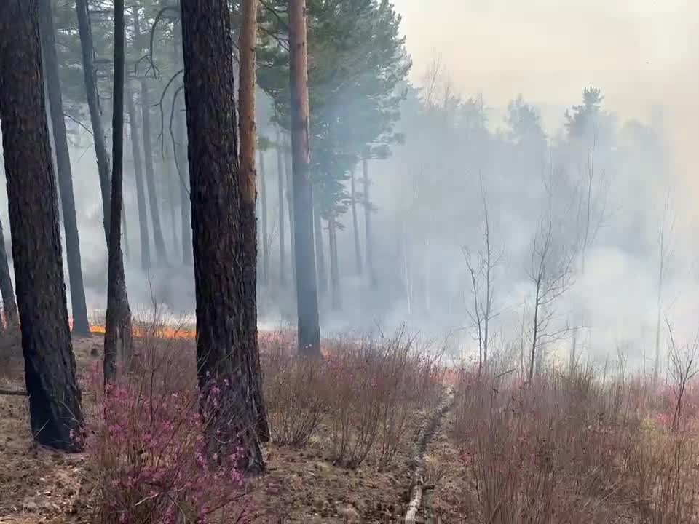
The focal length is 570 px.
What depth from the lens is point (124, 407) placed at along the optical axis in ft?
11.3

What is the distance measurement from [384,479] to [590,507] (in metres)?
1.91

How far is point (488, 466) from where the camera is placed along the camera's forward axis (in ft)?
13.7

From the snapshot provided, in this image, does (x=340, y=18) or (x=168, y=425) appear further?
(x=340, y=18)

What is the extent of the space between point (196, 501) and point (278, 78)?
47.0 ft

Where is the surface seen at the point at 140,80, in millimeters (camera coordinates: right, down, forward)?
(-11407, -9904, 31538)

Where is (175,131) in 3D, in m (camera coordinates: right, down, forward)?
(-9.82, -7.40, 32.70)

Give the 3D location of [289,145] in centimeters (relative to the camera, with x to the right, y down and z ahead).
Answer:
(-293, -567, 2812)

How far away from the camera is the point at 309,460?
5661mm

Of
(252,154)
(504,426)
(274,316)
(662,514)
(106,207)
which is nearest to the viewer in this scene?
(662,514)

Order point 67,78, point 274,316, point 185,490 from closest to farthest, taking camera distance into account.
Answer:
point 185,490 < point 67,78 < point 274,316

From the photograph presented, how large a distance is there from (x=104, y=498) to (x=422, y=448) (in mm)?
4223

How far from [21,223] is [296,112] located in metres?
7.08

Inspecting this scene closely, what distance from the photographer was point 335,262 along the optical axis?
3115 cm

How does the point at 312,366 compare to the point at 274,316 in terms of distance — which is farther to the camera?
the point at 274,316

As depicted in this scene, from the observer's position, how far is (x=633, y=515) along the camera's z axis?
4.73 meters

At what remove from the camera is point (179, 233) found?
4702cm

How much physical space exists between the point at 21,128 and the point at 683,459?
7.15m

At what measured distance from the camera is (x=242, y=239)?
4.90 meters

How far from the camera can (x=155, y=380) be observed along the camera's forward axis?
559 cm

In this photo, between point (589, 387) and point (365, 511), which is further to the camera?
point (589, 387)

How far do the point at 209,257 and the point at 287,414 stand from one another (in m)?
2.34

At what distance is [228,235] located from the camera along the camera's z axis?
4747mm
